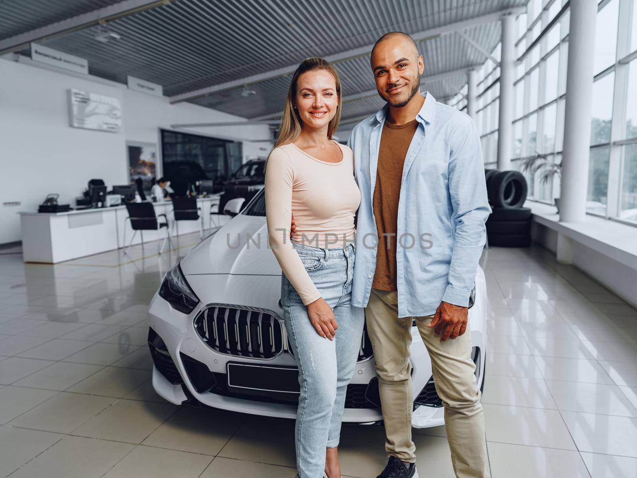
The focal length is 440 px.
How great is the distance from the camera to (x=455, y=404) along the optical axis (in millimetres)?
1299

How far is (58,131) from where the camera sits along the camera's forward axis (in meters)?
8.95

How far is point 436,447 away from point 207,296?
106 centimetres

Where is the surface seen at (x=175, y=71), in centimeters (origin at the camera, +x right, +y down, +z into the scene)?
(-346, -405, 1078)

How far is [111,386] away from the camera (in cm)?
230

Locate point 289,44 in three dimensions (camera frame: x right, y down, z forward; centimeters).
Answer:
(-62, -421, 955)

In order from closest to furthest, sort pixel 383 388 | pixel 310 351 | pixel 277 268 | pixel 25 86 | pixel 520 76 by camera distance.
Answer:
1. pixel 310 351
2. pixel 383 388
3. pixel 277 268
4. pixel 25 86
5. pixel 520 76

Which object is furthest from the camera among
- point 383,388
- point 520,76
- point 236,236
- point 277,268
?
point 520,76

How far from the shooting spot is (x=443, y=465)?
1596 millimetres

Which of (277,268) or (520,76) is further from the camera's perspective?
(520,76)

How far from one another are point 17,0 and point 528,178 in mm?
9830

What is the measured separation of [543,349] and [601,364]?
0.31 m

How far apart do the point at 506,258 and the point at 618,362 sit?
10.7ft

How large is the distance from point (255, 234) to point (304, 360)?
96cm

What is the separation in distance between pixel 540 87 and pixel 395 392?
8.74 meters

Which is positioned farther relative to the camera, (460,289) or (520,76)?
(520,76)

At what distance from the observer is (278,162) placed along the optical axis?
1136 mm

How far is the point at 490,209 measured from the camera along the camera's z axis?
1261 mm

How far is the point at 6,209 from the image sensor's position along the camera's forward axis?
7894 mm

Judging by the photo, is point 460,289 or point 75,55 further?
point 75,55

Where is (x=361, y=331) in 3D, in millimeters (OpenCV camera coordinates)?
(135, 287, 1364)

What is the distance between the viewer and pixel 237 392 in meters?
1.56

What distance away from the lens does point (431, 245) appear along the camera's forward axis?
1.29 metres
